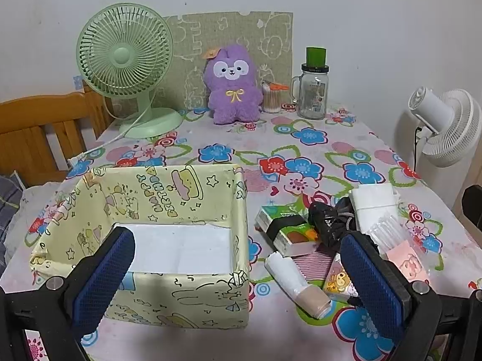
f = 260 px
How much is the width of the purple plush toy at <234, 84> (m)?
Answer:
0.132 m.
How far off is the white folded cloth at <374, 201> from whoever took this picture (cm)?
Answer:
28.5 cm.
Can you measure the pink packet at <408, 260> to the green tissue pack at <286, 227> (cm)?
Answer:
15.1 cm.
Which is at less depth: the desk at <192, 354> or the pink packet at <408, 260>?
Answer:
The desk.
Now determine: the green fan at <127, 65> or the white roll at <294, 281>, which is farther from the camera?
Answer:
The green fan.
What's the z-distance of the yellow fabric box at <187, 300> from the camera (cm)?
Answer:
17.2 cm.
